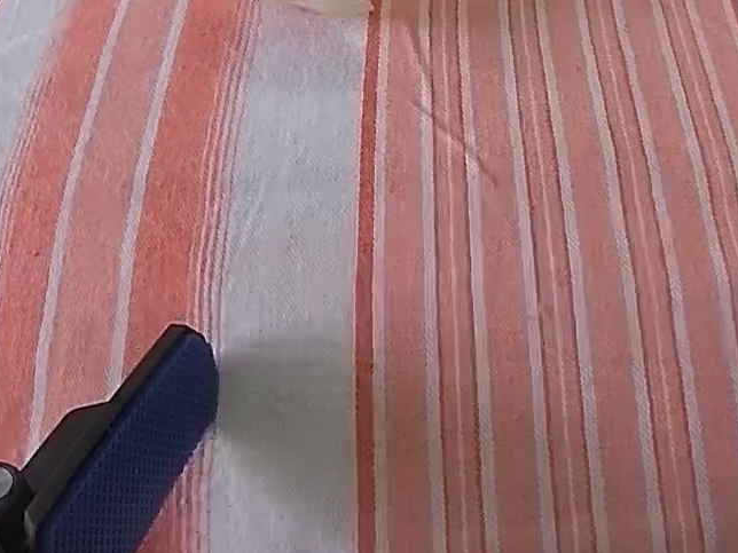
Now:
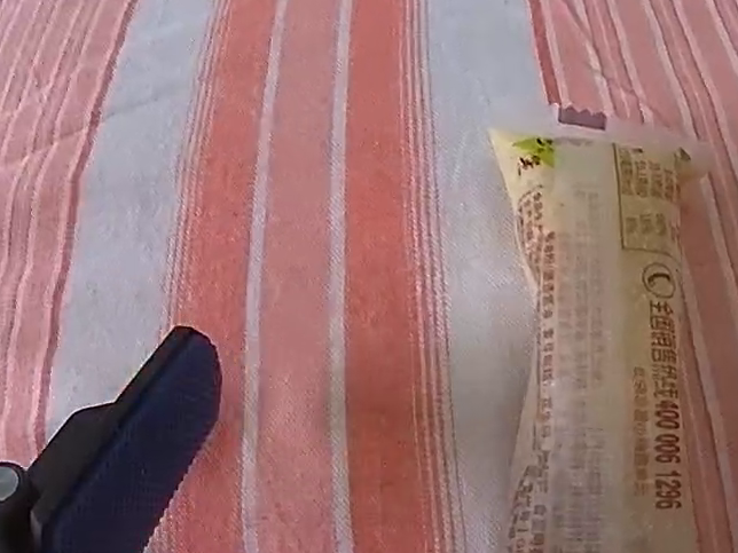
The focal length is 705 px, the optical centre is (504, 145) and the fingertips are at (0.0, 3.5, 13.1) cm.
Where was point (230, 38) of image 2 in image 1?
[65, 56]
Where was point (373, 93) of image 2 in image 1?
[182, 126]
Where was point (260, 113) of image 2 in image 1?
[75, 144]
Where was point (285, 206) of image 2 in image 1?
[82, 250]
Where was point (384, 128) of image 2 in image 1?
[185, 169]
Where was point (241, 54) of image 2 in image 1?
[70, 75]
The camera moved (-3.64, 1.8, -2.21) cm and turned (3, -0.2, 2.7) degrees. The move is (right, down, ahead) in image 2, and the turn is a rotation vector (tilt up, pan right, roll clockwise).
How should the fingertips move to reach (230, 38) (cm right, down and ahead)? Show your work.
In image 1: (65, 56)
Lens distortion: too large to triangulate
Estimated depth ≈ 16.8 cm
Right of the camera ≈ -6.9 cm
Down from the camera ≈ -2.7 cm
Offset = (right, down, depth) − fingertips = (-6.9, -2.7, 16.8) − (0.0, 3.5, 13.1) = (-6.9, -6.2, 3.7) cm
Between the fingers? no
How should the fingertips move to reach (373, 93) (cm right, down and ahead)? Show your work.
In image 1: (182, 126)
Lens distortion: too large to triangulate
Estimated depth ≈ 15.7 cm
Right of the camera = (x − centre x) × depth ÷ focal length = (373 − 504) × 15.7 ÷ 705 = -2.9 cm
Down from the camera = (y − centre y) × depth ÷ focal length = (93 − 145) × 15.7 ÷ 705 = -1.2 cm
Offset = (right, down, depth) − fingertips = (-2.9, -1.2, 15.7) − (0.0, 3.5, 13.1) = (-2.9, -4.7, 2.6) cm
Between the fingers? no
